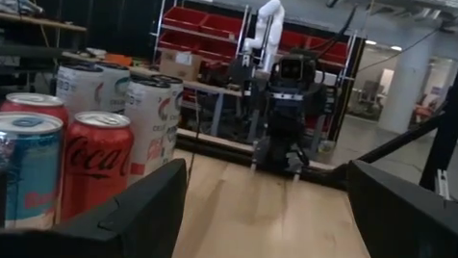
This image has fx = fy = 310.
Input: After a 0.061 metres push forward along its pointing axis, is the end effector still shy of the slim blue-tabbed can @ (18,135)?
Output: Yes
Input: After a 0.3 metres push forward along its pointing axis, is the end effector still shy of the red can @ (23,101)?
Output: No
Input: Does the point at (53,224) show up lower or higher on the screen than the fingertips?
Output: The point at (53,224) is lower in the photo.
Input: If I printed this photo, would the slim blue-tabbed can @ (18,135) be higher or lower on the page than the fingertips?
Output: In the photo, the slim blue-tabbed can @ (18,135) appears higher than the fingertips.
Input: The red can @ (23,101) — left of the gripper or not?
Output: Yes
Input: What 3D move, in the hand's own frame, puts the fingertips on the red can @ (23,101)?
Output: The fingertips will meet the red can @ (23,101) after a gripper-frame move of 240 millimetres to the left, 31 millimetres down and 208 millimetres forward.
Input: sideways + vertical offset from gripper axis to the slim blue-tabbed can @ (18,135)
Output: Move the gripper 172 millimetres to the left and 27 millimetres down.
